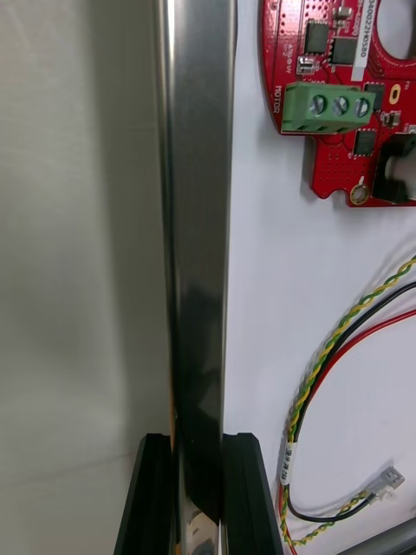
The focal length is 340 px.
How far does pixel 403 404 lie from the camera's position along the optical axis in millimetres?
166

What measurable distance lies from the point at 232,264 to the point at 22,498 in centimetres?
9.9

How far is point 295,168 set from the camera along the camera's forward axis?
0.097m

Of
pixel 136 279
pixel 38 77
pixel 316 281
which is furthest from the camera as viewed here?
pixel 316 281

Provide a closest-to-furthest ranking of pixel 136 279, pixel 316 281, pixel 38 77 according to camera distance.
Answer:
pixel 38 77 → pixel 136 279 → pixel 316 281

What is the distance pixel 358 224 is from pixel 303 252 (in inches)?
0.85

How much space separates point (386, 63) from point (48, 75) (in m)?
0.086

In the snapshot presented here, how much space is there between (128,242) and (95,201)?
13mm

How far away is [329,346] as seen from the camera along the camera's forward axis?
131mm

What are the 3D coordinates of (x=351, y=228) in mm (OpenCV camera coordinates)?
(50, -16, 112)

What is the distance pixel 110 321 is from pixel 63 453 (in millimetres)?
48

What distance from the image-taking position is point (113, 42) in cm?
7.0

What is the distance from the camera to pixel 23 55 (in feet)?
0.216

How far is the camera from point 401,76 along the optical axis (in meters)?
0.094

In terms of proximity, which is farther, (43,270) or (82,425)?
(82,425)

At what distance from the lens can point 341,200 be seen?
106 millimetres

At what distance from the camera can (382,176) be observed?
0.101 m

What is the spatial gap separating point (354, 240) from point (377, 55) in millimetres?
53

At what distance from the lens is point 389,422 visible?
169 mm

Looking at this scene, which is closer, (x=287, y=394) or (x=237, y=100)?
(x=237, y=100)

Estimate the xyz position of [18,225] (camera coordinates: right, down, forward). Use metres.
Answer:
(-0.041, -0.012, 0.077)

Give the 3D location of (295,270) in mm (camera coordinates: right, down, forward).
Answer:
(30, -2, 111)
